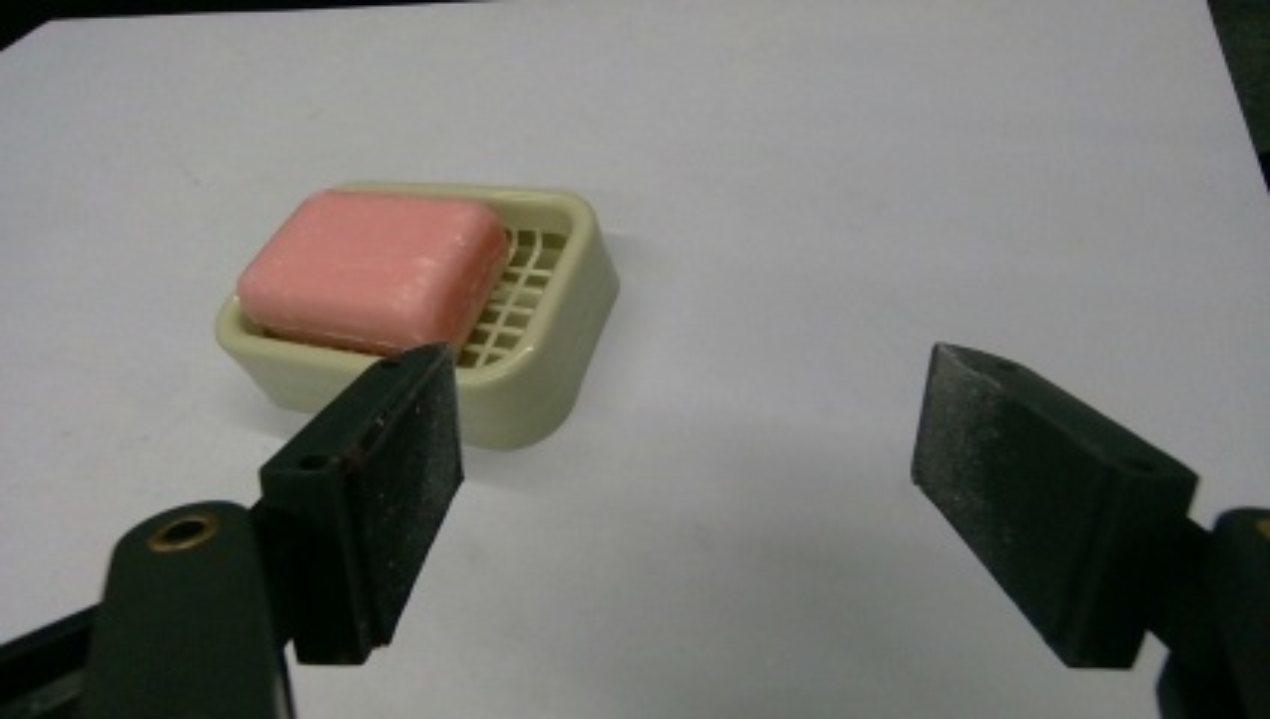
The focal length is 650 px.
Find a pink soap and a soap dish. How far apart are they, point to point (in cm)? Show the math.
Pink soap: at (372, 274), depth ≈ 19.7 cm
Soap dish: at (522, 360), depth ≈ 18.3 cm
Offset across the image ≈ 5.5 cm
Depth offset = 19.7 - 18.3 = 1.4 cm
Total distance = √(offset across the image² + depth offset²) = √(5.5² + 1.4²) = 5.7 cm
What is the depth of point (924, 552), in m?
0.164
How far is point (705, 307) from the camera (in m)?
0.224
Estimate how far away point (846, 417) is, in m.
0.190
